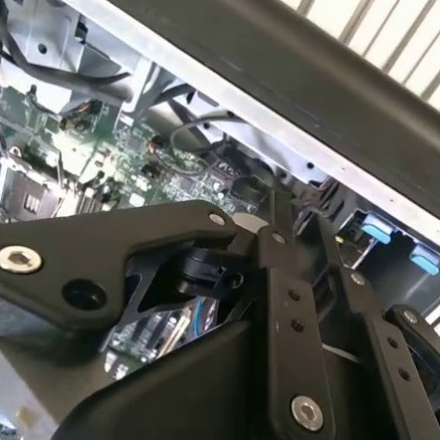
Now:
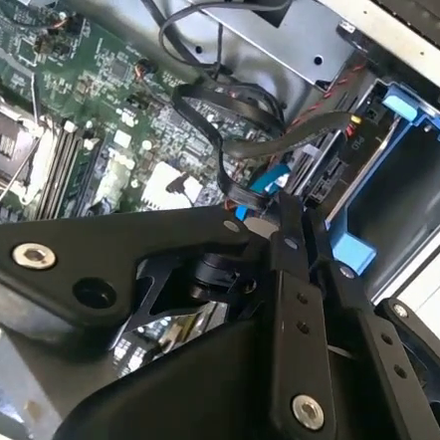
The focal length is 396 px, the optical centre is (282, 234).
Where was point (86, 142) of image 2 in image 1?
[103, 206]
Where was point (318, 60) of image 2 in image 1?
[310, 164]
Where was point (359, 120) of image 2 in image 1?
[342, 240]
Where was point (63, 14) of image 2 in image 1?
[86, 100]
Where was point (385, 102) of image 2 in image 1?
[363, 228]
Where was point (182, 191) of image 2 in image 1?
hidden
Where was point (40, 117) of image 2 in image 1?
[63, 181]
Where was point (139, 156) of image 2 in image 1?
hidden
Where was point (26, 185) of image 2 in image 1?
hidden
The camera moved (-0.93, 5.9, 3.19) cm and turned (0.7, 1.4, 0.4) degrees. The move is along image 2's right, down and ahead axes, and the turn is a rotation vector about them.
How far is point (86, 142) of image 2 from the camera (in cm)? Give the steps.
Match in image 1: (103, 206)
Lens distortion: small
Corrected for the turn = (103, 206) rotated by (-0.7, -1.4, -0.4) degrees = (91, 212)
Disparity in y = 212 − 142 = 70 px
Pixels from centre = 212 − 234 = -22 px
Depth = (focal length × move down − pixels from centre × move ahead) / disparity = (396 × 5.9 − (-22) × 3.19) / 70 = (2336.4 − (-70.18)) / 70 = 2406.58 / 70 = 34.4 cm
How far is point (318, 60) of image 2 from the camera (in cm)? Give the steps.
Match in image 1: (310, 164)
Lens distortion: small
Corrected for the turn = (310, 164) rotated by (-0.7, -1.4, -0.4) degrees = (300, 169)
Disparity in y = 169 − 60 = 109 px
Pixels from centre = 169 − 234 = -65 px
Depth = (focal length × move down − pixels from centre × move ahead) / disparity = (396 × 5.9 − (-65) × 3.19) / 109 = (2336.4 − (-207.35)) / 109 = 2543.75 / 109 = 23.3 cm
